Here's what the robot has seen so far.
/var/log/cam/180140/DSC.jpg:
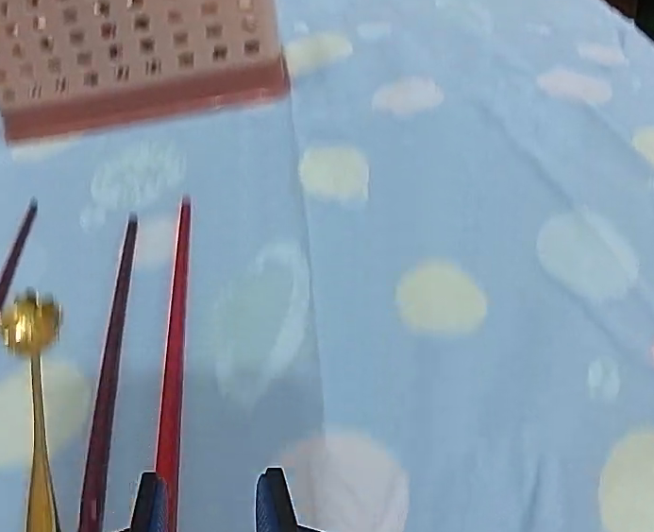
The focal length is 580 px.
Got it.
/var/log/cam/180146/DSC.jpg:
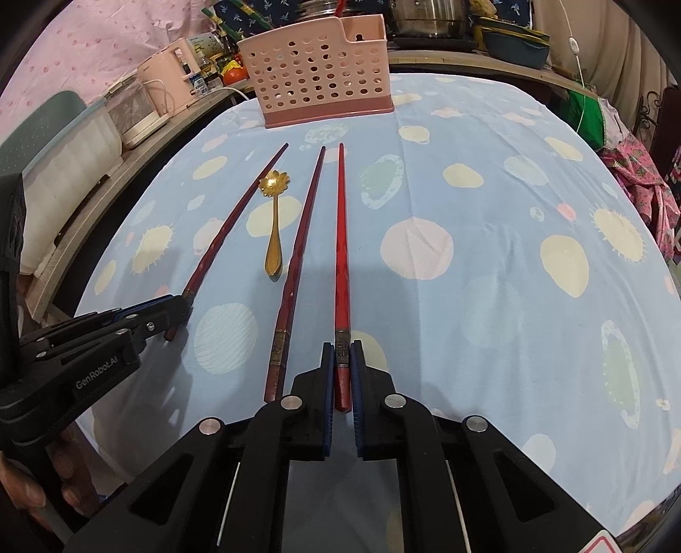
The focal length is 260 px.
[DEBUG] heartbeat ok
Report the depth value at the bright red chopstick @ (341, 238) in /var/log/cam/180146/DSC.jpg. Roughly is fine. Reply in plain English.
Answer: Looking through the camera, the bright red chopstick @ (341, 238) in /var/log/cam/180146/DSC.jpg is about 7 inches away.
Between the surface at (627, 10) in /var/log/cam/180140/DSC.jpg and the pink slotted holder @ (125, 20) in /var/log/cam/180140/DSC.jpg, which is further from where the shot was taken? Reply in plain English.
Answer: For the pink slotted holder @ (125, 20) in /var/log/cam/180140/DSC.jpg versus the surface at (627, 10) in /var/log/cam/180140/DSC.jpg, the deeper object is the surface at (627, 10) in /var/log/cam/180140/DSC.jpg.
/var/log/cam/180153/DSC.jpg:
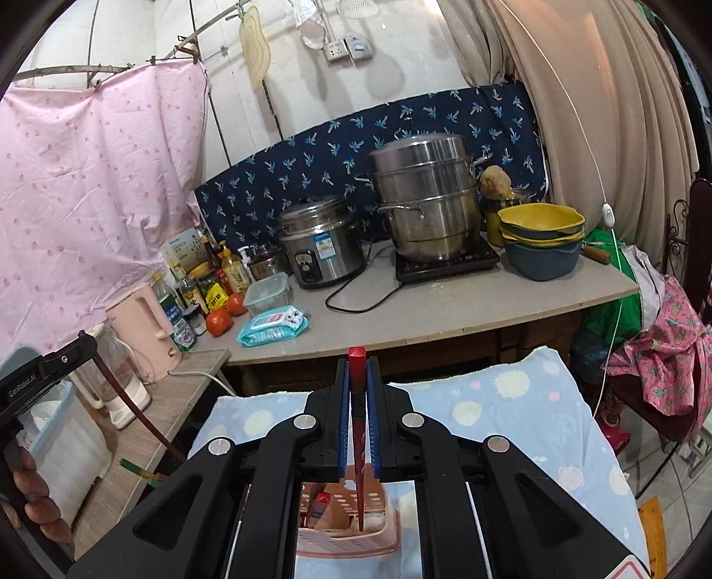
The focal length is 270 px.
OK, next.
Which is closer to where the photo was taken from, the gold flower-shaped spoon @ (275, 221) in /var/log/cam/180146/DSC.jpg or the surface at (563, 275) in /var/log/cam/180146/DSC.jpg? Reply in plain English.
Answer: The nearer to the camera, of the gold flower-shaped spoon @ (275, 221) in /var/log/cam/180146/DSC.jpg and the surface at (563, 275) in /var/log/cam/180146/DSC.jpg, is the surface at (563, 275) in /var/log/cam/180146/DSC.jpg.
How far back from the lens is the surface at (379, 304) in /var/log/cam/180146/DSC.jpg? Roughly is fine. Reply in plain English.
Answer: The surface at (379, 304) in /var/log/cam/180146/DSC.jpg has a depth from the camera of 6 inches.
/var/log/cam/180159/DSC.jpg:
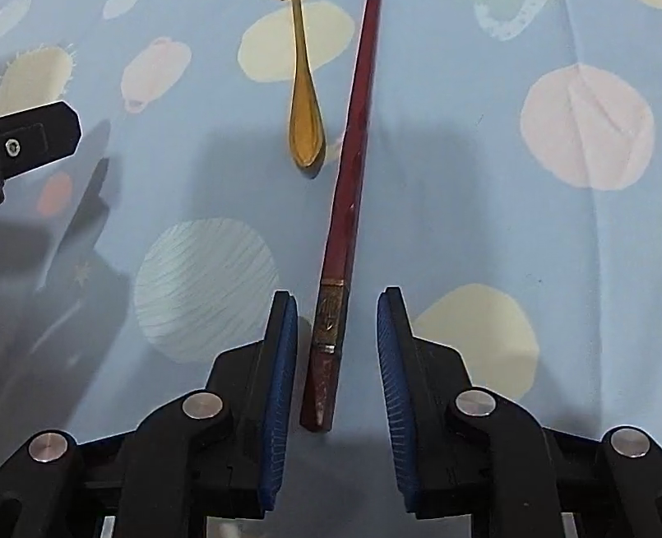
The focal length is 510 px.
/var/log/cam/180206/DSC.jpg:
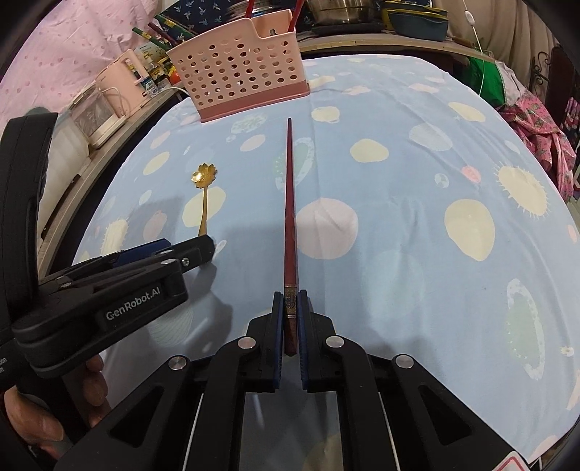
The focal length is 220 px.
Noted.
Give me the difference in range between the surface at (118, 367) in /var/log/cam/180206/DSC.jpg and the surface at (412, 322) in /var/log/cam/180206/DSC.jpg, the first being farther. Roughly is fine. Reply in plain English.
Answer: The front-to-back separation from the surface at (412, 322) in /var/log/cam/180206/DSC.jpg back to the surface at (118, 367) in /var/log/cam/180206/DSC.jpg is 1 inch.
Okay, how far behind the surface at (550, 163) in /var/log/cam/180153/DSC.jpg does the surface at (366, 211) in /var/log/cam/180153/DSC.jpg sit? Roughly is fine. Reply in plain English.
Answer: Taking the surface at (550, 163) in /var/log/cam/180153/DSC.jpg as the reference, the surface at (366, 211) in /var/log/cam/180153/DSC.jpg is farther away by 13 inches.
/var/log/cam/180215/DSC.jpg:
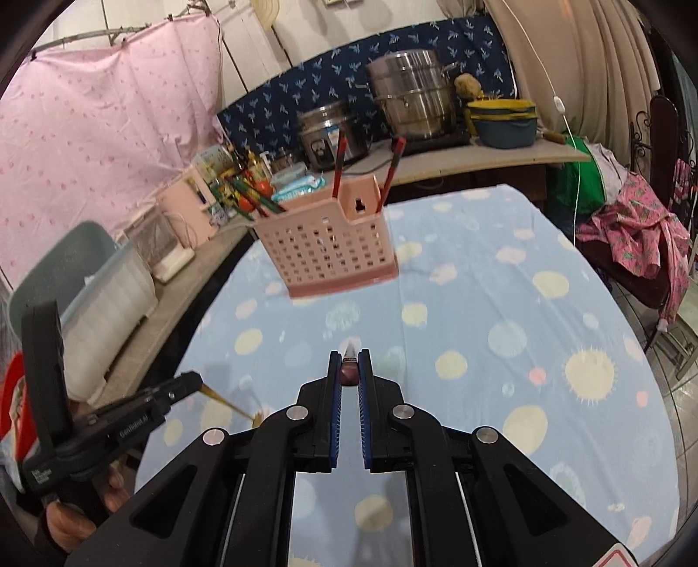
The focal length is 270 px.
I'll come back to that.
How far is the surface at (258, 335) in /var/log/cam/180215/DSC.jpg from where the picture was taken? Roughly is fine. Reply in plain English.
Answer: The z-distance from the camera to the surface at (258, 335) in /var/log/cam/180215/DSC.jpg is 16 inches.
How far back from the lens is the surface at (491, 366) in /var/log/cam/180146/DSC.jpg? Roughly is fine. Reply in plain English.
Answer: The image puts the surface at (491, 366) in /var/log/cam/180146/DSC.jpg at a depth of 4 inches.
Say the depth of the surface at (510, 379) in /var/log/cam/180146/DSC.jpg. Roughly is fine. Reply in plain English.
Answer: Along the camera's viewing axis, the surface at (510, 379) in /var/log/cam/180146/DSC.jpg is 4 inches out.
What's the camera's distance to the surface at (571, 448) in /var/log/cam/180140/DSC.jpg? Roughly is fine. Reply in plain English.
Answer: In camera coordinates, the surface at (571, 448) in /var/log/cam/180140/DSC.jpg has a depth of 7 inches.
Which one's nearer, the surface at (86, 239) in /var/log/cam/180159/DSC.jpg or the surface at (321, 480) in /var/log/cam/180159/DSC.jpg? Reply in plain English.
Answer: In the comparison between the surface at (86, 239) in /var/log/cam/180159/DSC.jpg and the surface at (321, 480) in /var/log/cam/180159/DSC.jpg, the closer to the camera is the surface at (321, 480) in /var/log/cam/180159/DSC.jpg.
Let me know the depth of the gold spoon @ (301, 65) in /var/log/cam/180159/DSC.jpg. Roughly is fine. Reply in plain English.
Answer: Looking through the camera, the gold spoon @ (301, 65) in /var/log/cam/180159/DSC.jpg is about 7 inches away.
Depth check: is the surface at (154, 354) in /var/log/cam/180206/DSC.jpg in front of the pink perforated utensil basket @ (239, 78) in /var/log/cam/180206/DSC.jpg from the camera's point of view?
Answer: yes
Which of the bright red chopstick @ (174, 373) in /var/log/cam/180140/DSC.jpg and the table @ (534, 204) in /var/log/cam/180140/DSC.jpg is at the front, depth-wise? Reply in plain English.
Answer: Checking the bright red chopstick @ (174, 373) in /var/log/cam/180140/DSC.jpg against the table @ (534, 204) in /var/log/cam/180140/DSC.jpg, the one with less depth is the bright red chopstick.
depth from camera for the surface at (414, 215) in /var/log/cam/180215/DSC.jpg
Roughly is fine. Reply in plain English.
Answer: The distance between the lens and the surface at (414, 215) in /var/log/cam/180215/DSC.jpg is 21 inches.
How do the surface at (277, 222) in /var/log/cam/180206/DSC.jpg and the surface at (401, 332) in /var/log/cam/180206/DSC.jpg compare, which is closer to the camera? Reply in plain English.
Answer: Of the surface at (277, 222) in /var/log/cam/180206/DSC.jpg and the surface at (401, 332) in /var/log/cam/180206/DSC.jpg, the one in front from the camera's view is the surface at (401, 332) in /var/log/cam/180206/DSC.jpg.
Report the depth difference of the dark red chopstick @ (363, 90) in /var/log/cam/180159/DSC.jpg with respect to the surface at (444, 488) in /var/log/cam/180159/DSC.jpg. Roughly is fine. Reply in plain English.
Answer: The distance from the camera to the dark red chopstick @ (363, 90) in /var/log/cam/180159/DSC.jpg minus the distance to the surface at (444, 488) in /var/log/cam/180159/DSC.jpg comes out to 4 inches.
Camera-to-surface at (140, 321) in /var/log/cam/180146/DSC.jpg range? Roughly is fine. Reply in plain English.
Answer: The camera is separated from the surface at (140, 321) in /var/log/cam/180146/DSC.jpg by 4 inches.
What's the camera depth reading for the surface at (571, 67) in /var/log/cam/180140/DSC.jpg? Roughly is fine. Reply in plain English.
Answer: By my estimate, the surface at (571, 67) in /var/log/cam/180140/DSC.jpg is 14 inches from the camera.
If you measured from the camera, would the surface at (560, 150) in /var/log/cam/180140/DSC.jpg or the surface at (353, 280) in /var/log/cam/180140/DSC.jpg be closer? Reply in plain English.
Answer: Depth-wise, of the surface at (560, 150) in /var/log/cam/180140/DSC.jpg and the surface at (353, 280) in /var/log/cam/180140/DSC.jpg, the nearer is the surface at (353, 280) in /var/log/cam/180140/DSC.jpg.
